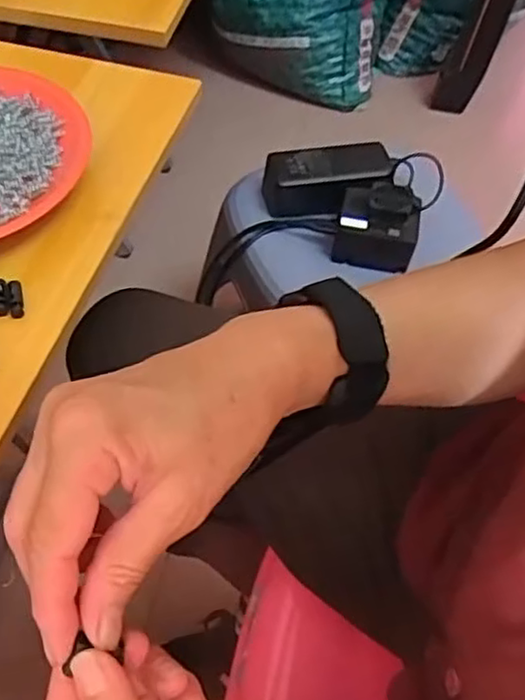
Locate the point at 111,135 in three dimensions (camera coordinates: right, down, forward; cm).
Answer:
(-11.8, -16.0, 49.4)

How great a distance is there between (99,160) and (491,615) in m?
0.371

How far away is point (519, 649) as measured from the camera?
0.298 m

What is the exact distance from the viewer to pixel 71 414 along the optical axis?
217mm

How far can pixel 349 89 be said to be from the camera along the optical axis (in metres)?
1.383

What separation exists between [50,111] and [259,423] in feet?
1.104

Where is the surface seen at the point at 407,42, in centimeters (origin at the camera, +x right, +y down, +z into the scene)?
(27.2, -62.0, 145.6)

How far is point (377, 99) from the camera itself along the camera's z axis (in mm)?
1488

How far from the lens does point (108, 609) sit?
22.8 cm

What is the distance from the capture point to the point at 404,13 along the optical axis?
143.5 cm

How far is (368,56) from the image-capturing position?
53.66 inches

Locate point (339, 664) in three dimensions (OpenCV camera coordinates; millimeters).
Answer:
(49, 221, 472)

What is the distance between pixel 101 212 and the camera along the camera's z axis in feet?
1.462

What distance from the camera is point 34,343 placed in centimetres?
37.5
